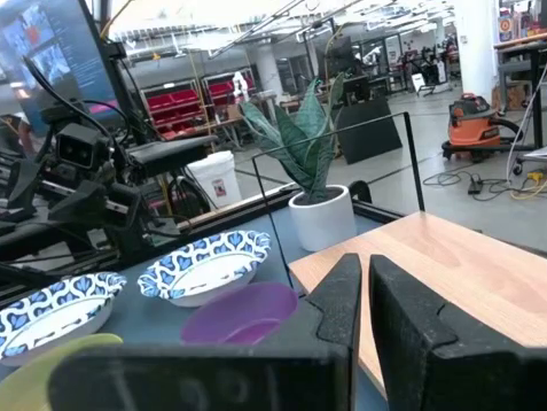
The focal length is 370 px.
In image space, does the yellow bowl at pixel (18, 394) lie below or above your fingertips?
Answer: Below.
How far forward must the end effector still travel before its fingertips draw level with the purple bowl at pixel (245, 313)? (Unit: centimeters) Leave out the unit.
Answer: 25.1
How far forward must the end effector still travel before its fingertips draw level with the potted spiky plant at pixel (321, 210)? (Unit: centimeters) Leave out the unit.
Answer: 40.8
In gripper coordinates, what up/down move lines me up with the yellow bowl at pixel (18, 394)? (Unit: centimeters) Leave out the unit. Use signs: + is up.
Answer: -24.6
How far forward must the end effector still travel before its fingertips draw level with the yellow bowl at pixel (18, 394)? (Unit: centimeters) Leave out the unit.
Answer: 18.1
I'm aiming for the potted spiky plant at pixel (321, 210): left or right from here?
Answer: left
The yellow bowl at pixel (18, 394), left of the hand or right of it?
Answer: left
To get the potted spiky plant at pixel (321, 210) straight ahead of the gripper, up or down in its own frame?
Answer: down
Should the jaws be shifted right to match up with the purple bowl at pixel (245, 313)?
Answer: No.
